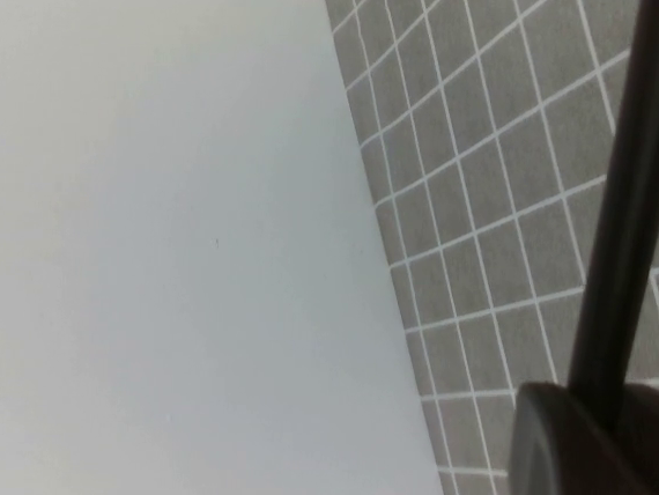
The spot at (223,27) sits 23.3 inches from the camera.
Seen from the camera, the spot at (274,274) lies at a depth of 21.9 inches.
The z-distance from the camera to the spot at (213,440) is 19.6 inches.
Between the spot at (263,174) and the spot at (9,234), the nearer to the camera turns out to be the spot at (9,234).
From the lens, the spot at (131,385) is about 18.6 inches away.
The range from the camera to the spot at (469,253) is 19.7 inches.
In the real scene, the spot at (274,274) and the spot at (131,385) are separated by 5.6 inches, point to point.
